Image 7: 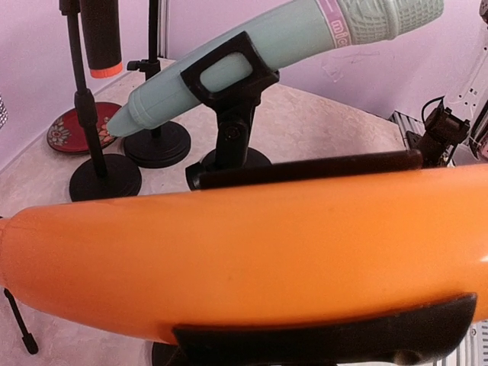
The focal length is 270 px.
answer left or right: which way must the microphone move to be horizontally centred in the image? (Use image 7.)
Right
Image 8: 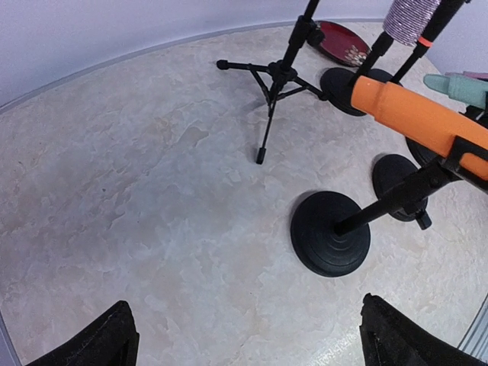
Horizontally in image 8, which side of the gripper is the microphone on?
Right
